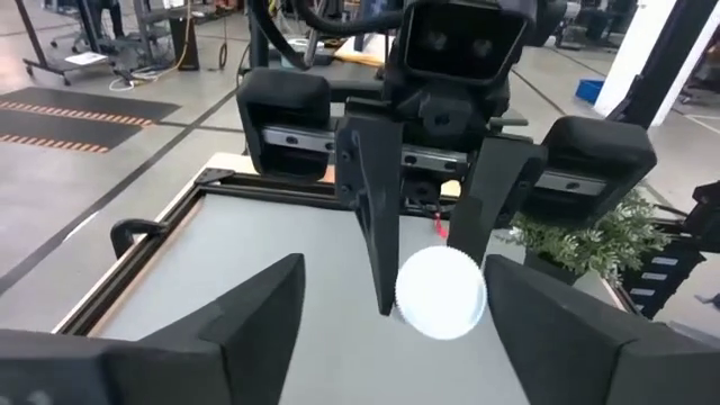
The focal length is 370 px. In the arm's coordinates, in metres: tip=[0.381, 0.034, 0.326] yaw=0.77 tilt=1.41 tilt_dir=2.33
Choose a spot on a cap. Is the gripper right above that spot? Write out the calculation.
Cap: at (438, 294)
Spot straight below the gripper: (396, 270)
Error right in the image ≈ 0.011 m
Error up in the image ≈ -0.008 m
Image right, in the arm's axes = (cos(yaw), sin(yaw)) = (cos(0.77), sin(0.77)) = (0.718, 0.696)
Image up, in the arm's axes = (-sin(yaw), cos(yaw)) = (-0.696, 0.718)
Move = error right · image right + error up · image up = 0.011 · (0.718, 0.696) + (-0.008) · (-0.696, 0.718) = (0.013, 0.002) m
Target = tip + move = (0.381, 0.034) + (0.013, 0.002) = (0.394, 0.036) m
Length of the move = √(0.013² + 0.002²) = 0.013 m
Lined up (within 0.02 m)? 0.013 < 0.02, so yes
